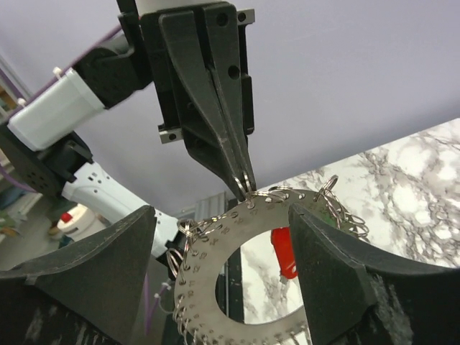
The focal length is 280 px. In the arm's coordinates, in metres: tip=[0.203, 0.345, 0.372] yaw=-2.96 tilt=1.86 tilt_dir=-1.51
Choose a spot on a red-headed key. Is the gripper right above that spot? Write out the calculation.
Red-headed key: pixel (284, 251)
Where the gripper would land: below the picture
Offset right in the picture ≈ 0.023 m
Offset up in the picture ≈ 0.004 m
Picture right, in the arm's axes = (cos(yaw), sin(yaw)) = (cos(-2.96), sin(-2.96)) = (-0.984, -0.181)
Picture up, in the arm's axes = (-sin(yaw), cos(yaw)) = (0.181, -0.984)
Move = offset right * picture right + offset up * picture up = 0.023 * (-0.984, -0.181) + 0.004 * (0.181, -0.984) = (-0.022, -0.008) m
Goal = tip + move = (0.203, 0.345) + (-0.022, -0.008) = (0.181, 0.337) m
Distance to move = sqrt((-0.022)^2 + (-0.008)^2) = 0.023 m
Lined up (within 0.02 m)? 0.023 >= 0.02, so no
